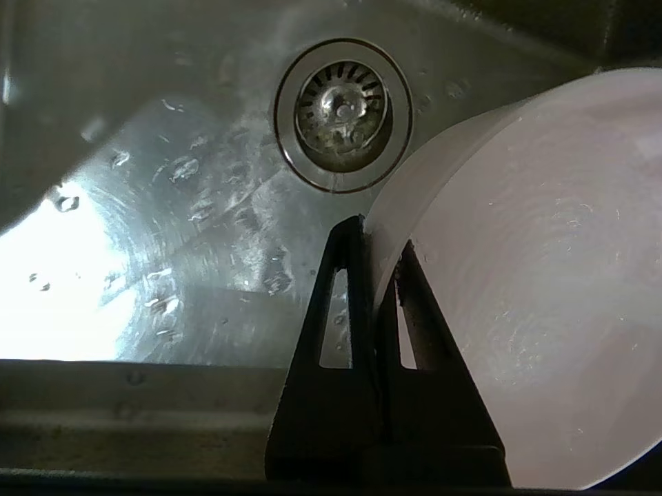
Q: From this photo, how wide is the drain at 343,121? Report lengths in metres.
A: 0.113 metres
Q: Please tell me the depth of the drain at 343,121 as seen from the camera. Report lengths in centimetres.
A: 35.7 centimetres
